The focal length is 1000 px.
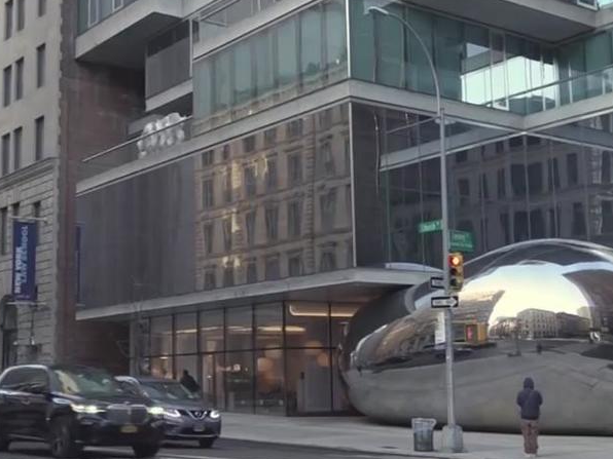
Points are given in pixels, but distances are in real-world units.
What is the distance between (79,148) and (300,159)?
18.9 metres

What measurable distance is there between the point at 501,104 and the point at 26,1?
28136 mm

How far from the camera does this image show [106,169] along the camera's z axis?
45.4 metres

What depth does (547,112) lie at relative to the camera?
3485 centimetres

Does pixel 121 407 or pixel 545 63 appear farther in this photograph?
pixel 545 63

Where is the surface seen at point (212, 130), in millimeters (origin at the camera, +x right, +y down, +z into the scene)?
(-3514, -3684, 37386)

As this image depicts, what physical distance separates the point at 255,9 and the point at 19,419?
2098 cm

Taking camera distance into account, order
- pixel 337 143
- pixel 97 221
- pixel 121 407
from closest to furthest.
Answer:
pixel 121 407 → pixel 337 143 → pixel 97 221

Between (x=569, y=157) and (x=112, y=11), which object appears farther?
(x=112, y=11)

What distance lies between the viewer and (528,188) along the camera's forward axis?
34151 millimetres

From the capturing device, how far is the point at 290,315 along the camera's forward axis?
3509 centimetres

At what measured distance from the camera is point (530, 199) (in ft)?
111

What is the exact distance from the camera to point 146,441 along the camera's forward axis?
19.1 metres

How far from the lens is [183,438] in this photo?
2259 centimetres

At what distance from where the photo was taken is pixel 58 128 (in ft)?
159

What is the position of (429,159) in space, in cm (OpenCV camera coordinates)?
(403, -230, 3300)

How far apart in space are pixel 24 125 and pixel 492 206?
2731cm

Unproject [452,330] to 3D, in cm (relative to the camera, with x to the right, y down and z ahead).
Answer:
(343, 238, 2370)

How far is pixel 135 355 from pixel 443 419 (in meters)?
18.3

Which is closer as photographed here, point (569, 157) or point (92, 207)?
point (569, 157)

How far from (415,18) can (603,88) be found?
22.4 feet

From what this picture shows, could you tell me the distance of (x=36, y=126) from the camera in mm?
50542

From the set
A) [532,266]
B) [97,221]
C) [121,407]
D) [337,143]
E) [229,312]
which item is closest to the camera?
[121,407]
